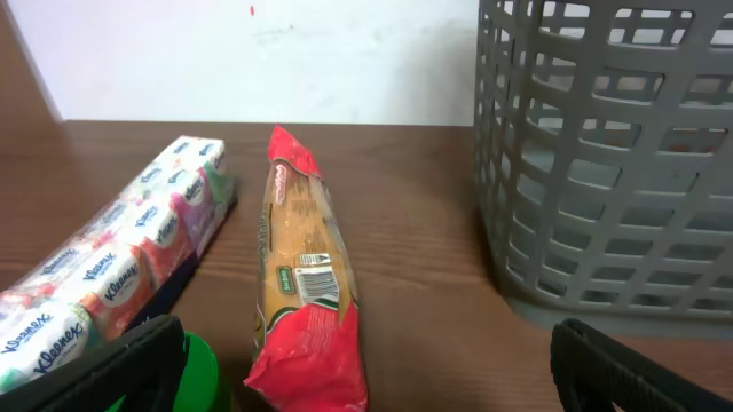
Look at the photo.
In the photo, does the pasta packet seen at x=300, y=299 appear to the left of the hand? Yes
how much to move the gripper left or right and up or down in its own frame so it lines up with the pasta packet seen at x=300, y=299 Left 0.044 m, then down 0.085 m
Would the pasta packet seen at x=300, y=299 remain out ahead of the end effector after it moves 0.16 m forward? No
